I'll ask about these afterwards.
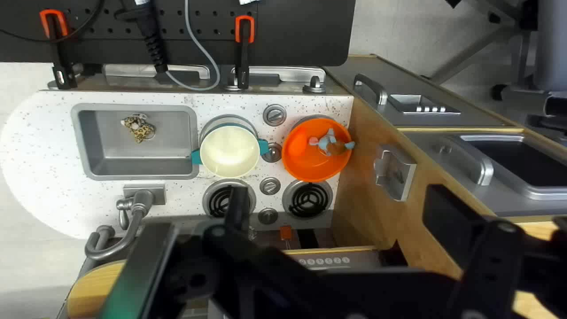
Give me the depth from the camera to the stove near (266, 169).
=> That's 78.0 centimeters.
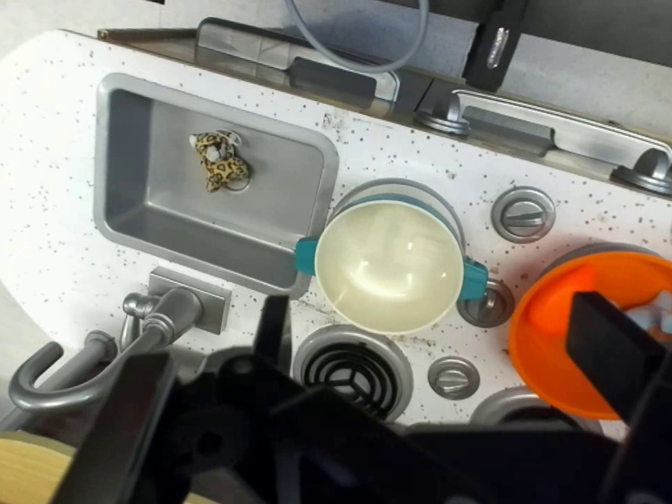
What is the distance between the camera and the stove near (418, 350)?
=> Depth: 52.5 centimeters.
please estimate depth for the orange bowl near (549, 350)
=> That's 44.3 centimeters.
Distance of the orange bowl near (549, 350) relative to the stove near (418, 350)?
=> I'd say 13.1 centimeters.
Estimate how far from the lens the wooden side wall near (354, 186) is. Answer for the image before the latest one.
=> 73.3 centimeters from the camera.
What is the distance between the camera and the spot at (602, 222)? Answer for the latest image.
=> 44.1 centimeters from the camera.
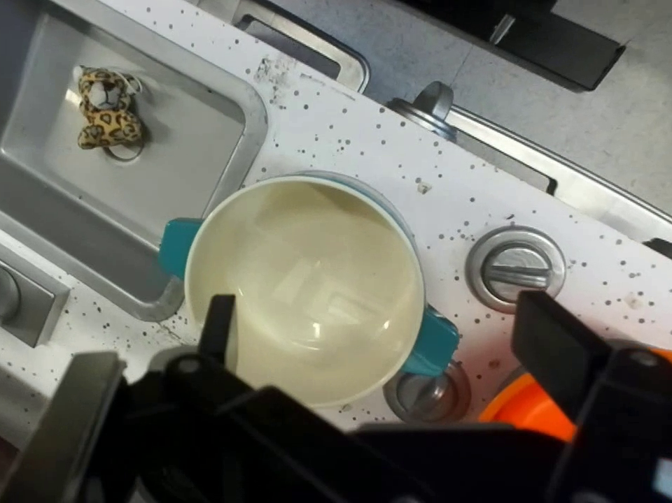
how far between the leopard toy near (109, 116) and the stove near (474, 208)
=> Around 29.4 centimeters.
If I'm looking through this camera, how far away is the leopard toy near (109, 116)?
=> It's roughly 40.4 centimeters from the lens.
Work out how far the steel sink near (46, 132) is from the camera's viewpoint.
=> Estimated at 43.6 centimeters.
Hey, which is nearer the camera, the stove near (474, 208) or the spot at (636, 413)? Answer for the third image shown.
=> The spot at (636, 413) is in front.
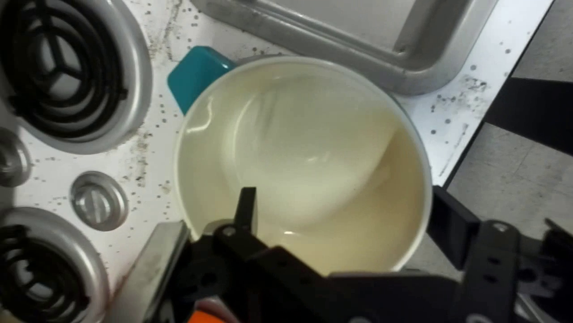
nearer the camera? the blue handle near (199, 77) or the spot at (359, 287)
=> The closer one is the spot at (359, 287).
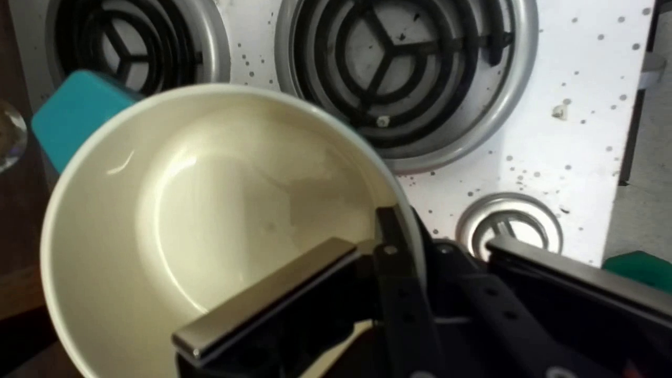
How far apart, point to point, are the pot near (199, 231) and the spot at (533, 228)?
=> That's roughly 17.2 centimeters.
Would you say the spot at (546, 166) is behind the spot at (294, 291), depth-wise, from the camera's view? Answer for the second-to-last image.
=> Yes.
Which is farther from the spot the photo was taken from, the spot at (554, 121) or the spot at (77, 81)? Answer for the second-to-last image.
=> The spot at (554, 121) is deeper.
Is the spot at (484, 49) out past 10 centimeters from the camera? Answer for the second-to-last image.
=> Yes.
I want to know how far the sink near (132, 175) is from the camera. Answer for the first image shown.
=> The sink near (132, 175) sits about 77.5 centimeters away.
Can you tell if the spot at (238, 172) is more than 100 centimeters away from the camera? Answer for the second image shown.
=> No.
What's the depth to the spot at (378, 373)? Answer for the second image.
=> Depth: 53.8 centimeters.
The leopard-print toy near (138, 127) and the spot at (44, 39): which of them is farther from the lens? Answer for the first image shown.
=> That would be the leopard-print toy near (138, 127).
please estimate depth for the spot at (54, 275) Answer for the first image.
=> It's roughly 150.5 centimeters from the lens.
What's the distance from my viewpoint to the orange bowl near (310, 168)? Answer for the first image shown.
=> Somewhere near 73.8 centimeters.
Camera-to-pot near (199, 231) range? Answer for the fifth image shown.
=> Approximately 18.4 centimeters.
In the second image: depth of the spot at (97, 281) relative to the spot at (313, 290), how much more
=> Estimated 9.1 centimeters.
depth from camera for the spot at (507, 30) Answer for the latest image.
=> Approximately 18.4 centimeters.
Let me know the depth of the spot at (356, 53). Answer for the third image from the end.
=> Its depth is about 45.2 centimeters.
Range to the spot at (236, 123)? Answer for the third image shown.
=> Maybe 37.4 centimeters.
